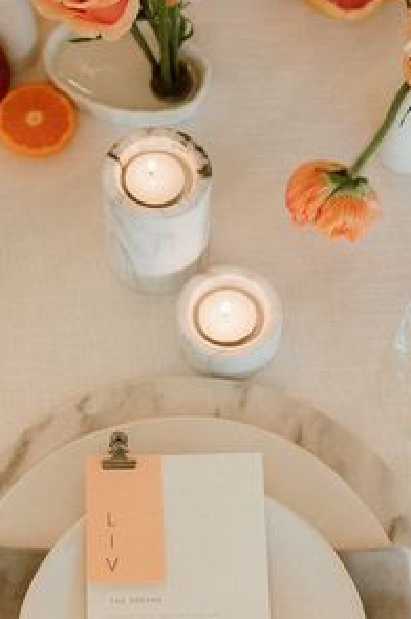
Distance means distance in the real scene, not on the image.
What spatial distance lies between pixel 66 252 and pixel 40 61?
212mm

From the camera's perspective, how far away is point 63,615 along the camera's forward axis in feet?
3.35

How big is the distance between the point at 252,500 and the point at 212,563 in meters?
0.06

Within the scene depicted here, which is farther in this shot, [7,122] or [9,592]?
[7,122]

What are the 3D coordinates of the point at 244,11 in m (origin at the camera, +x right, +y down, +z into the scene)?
(0.04, -0.31, 1.32)

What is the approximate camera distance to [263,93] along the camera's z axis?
4.22 ft

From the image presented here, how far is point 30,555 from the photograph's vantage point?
1051mm

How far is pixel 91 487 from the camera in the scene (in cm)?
105

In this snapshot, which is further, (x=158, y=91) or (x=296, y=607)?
(x=158, y=91)

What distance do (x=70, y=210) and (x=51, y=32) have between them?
19cm

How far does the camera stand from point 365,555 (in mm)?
1049

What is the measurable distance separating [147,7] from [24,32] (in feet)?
0.56

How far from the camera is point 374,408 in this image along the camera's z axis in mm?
1154

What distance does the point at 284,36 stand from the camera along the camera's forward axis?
4.30 ft

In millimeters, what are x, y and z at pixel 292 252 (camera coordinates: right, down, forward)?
(82, -54, 1216)

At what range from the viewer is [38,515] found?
42.2 inches

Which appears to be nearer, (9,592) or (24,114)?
(9,592)

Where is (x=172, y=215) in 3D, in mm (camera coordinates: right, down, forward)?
(-27, -79, 1064)

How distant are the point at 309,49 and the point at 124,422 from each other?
0.45 m

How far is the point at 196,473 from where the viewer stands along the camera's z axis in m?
1.06

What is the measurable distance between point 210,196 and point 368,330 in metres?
0.19
